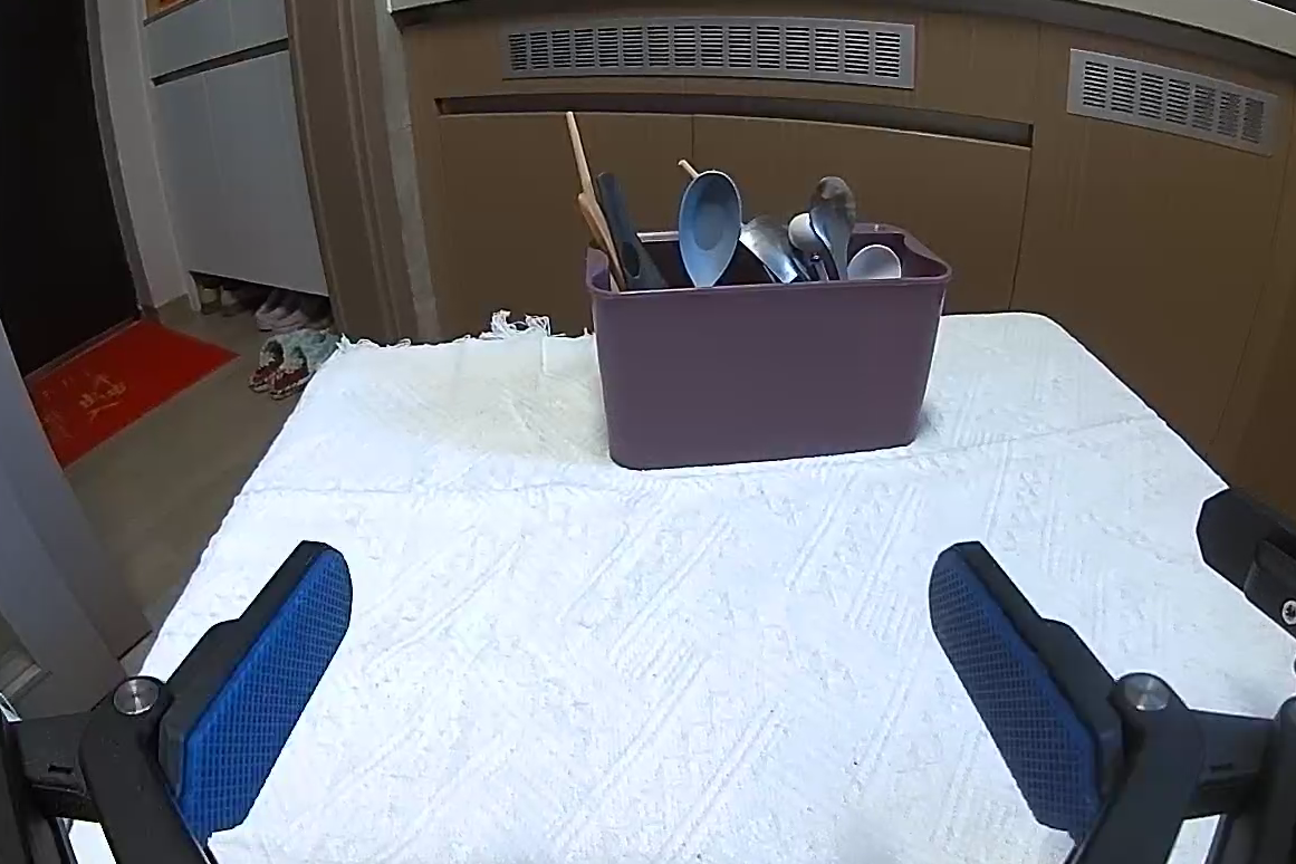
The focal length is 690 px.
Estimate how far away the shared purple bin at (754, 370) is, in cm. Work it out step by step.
Actual span ~ 17.8 cm
Opposite edges: (597, 354), (936, 333)
Span in pixels = sqrt((936 - 597)**2 + (354 - 333)**2) = 340 px
Distance = focal length * actual span / span in pixels = 690 * 17.8 / 340 = 36.1 cm
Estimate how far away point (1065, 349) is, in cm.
46.2
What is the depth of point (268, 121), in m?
1.46
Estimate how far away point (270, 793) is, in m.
0.19
